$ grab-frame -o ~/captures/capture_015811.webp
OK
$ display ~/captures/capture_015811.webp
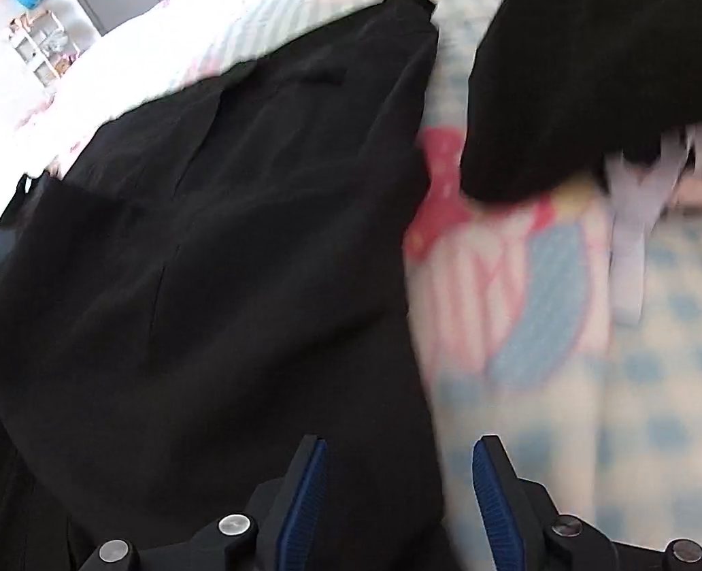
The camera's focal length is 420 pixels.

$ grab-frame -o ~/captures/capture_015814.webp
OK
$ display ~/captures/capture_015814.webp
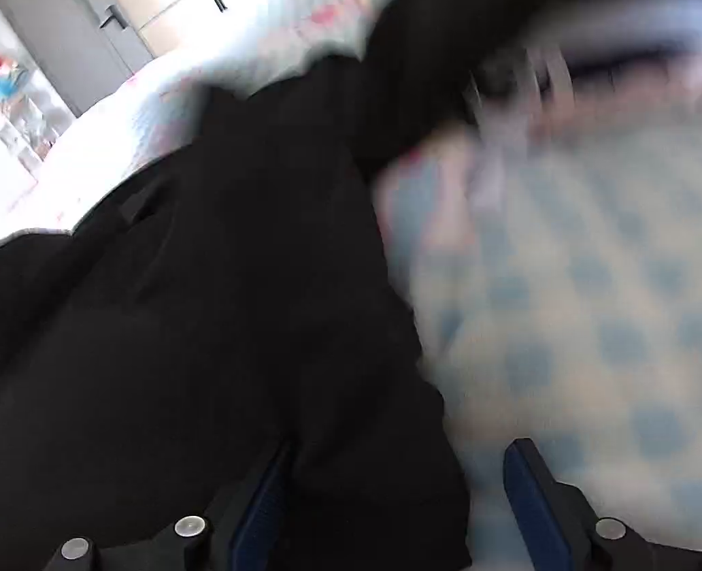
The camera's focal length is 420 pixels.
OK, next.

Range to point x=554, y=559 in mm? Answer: 62
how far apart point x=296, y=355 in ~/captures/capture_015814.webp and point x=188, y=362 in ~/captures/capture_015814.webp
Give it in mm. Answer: 39
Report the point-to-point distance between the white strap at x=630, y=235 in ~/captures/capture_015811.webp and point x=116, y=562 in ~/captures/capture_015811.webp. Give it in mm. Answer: 216
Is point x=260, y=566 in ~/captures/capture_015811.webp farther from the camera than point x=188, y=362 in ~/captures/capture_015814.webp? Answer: no
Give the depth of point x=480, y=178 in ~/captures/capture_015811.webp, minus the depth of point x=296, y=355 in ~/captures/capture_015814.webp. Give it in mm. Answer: 52
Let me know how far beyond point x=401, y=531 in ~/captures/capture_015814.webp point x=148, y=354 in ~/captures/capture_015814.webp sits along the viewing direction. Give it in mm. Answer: 32
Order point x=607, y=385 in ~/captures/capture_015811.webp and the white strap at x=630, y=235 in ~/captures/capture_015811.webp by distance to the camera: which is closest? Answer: point x=607, y=385 in ~/captures/capture_015811.webp
